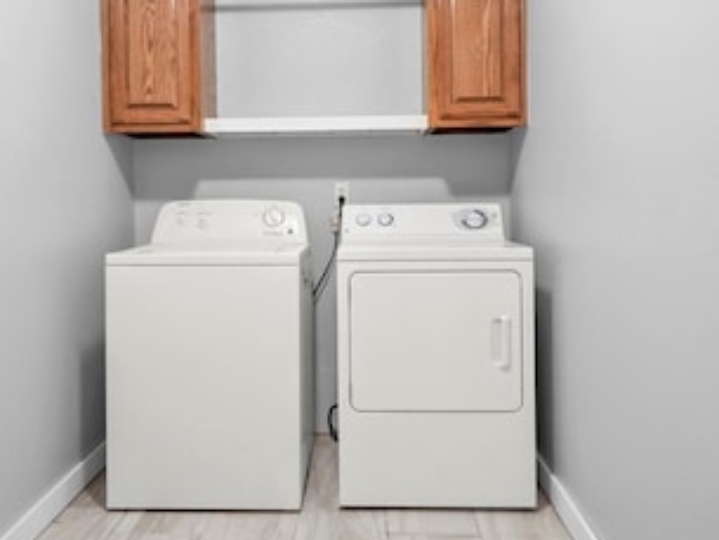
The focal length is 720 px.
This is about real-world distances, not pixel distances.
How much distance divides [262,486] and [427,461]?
0.54m

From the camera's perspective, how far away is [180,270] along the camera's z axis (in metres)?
2.34

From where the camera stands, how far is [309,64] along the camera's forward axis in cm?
306

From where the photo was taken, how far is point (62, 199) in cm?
236

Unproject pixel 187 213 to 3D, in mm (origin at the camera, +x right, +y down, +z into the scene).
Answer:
(-704, -237, 2918)

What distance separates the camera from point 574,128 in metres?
2.11

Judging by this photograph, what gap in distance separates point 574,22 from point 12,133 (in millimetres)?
1650

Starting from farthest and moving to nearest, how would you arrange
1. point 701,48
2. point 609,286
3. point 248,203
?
1. point 248,203
2. point 609,286
3. point 701,48

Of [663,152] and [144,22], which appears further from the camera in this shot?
[144,22]

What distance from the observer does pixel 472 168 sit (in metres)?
3.11

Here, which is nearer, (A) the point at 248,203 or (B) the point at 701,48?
(B) the point at 701,48

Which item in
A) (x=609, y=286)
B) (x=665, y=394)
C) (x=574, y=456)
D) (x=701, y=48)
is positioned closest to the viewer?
(x=701, y=48)

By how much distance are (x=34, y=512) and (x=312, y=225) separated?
4.89 ft

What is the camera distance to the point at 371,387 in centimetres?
239

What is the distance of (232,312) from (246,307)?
0.16ft

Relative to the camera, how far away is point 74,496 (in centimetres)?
253

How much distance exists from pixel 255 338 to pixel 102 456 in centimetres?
91

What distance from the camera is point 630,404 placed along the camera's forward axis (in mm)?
1761

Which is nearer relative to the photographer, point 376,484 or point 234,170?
point 376,484

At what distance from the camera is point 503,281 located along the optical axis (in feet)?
7.74

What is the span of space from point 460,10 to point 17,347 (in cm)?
188

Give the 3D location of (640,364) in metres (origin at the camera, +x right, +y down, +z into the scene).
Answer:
(0.63, 0.21, 1.69)

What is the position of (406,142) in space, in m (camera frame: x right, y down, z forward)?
(0.20, -0.56, 3.09)
